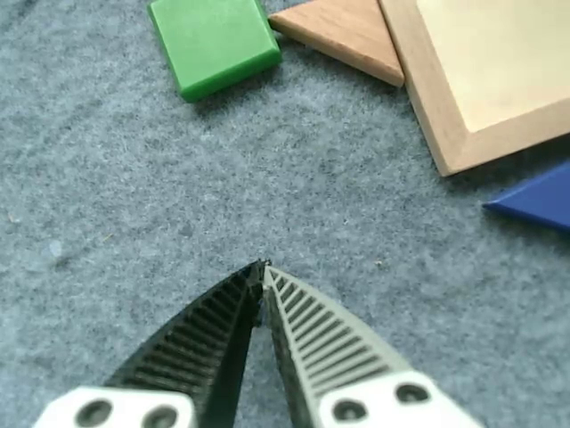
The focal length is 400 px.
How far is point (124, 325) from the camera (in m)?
0.138
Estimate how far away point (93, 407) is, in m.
0.073
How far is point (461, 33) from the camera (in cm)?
12.8
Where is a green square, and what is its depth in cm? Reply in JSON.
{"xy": [218, 42], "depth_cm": 13.0}
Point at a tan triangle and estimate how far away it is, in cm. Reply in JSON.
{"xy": [347, 30], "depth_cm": 12.6}
